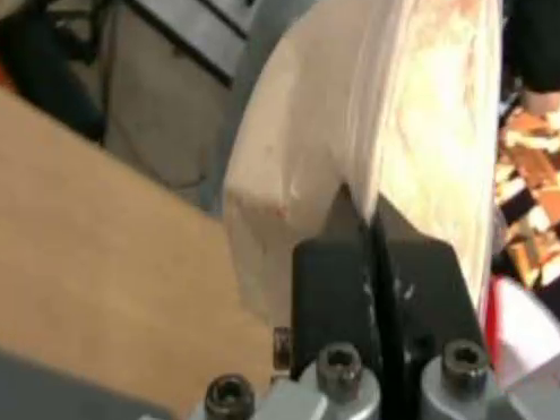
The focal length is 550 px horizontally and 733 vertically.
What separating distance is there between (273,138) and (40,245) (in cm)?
39.6

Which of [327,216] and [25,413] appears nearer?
[327,216]

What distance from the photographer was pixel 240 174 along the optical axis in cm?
17.3

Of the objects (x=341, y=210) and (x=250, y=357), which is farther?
(x=250, y=357)

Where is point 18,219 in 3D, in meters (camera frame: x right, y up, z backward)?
(-0.232, -0.006, -0.504)

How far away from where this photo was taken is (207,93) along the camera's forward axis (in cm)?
299.3

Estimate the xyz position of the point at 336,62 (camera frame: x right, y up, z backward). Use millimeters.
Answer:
(17, 32, -160)

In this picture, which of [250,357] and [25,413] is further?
[250,357]

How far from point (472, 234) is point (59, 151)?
51.0 centimetres

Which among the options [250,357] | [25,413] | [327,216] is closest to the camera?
[327,216]

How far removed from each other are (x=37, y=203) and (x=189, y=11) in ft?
8.34

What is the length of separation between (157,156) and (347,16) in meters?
2.22

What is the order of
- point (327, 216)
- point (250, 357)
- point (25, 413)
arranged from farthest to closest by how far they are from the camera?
point (250, 357) → point (25, 413) → point (327, 216)

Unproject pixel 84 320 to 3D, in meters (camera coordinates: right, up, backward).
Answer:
(-0.167, -0.072, -0.481)

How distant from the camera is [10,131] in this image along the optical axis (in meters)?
0.57

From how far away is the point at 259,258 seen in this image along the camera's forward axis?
173 millimetres

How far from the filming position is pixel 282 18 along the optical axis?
3.519 ft

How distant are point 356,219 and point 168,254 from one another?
1.638 ft

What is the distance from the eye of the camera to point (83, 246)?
0.53m

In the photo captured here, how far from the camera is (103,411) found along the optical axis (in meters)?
0.44

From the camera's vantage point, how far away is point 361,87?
0.475ft

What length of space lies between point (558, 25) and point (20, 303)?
0.84m

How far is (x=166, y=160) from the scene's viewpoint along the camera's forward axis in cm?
235.6
